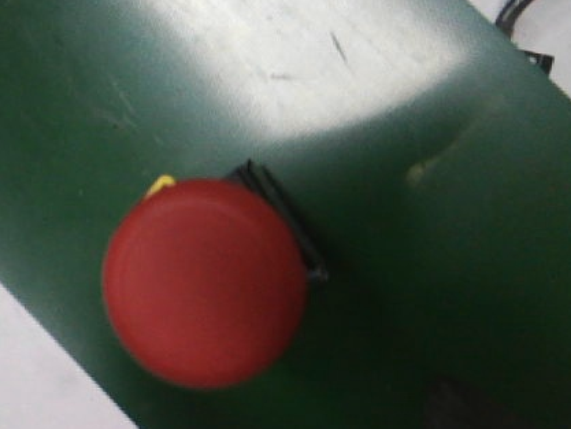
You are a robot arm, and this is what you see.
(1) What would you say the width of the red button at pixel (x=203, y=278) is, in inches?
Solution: 1.5 in.
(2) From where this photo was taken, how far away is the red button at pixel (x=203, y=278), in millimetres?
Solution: 121 mm.
